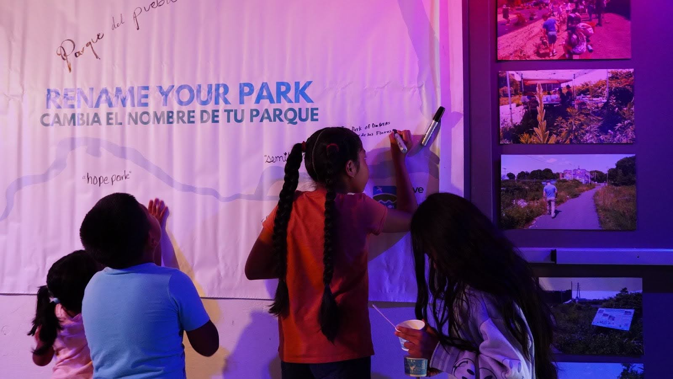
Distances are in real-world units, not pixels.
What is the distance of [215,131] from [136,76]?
38cm

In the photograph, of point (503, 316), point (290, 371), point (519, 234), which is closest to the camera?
point (503, 316)

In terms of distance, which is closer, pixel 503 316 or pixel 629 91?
pixel 503 316

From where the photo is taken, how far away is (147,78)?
6.06 feet

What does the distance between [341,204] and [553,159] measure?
0.78 m

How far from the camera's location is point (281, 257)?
1.43 metres

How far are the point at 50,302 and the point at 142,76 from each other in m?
0.86

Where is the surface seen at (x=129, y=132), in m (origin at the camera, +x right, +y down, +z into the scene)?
(-0.79, -0.22, 1.86)

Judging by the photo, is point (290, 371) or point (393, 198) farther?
point (393, 198)

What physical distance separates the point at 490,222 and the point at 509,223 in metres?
0.54

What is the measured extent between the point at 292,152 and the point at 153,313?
59 centimetres

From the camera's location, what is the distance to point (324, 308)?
4.44 ft

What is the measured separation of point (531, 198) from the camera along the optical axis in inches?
66.1

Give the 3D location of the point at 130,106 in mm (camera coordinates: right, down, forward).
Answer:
(-783, -314, 1857)

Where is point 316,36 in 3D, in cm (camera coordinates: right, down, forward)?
(-7, -55, 174)

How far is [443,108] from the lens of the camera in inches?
65.0

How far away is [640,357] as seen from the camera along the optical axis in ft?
5.45

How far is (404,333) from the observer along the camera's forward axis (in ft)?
3.90

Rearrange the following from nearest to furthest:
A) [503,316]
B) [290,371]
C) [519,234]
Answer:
1. [503,316]
2. [290,371]
3. [519,234]

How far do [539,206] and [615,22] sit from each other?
2.20 feet

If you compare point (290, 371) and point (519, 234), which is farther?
point (519, 234)

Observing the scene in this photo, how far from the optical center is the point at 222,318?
1.82m

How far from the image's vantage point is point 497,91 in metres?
1.69
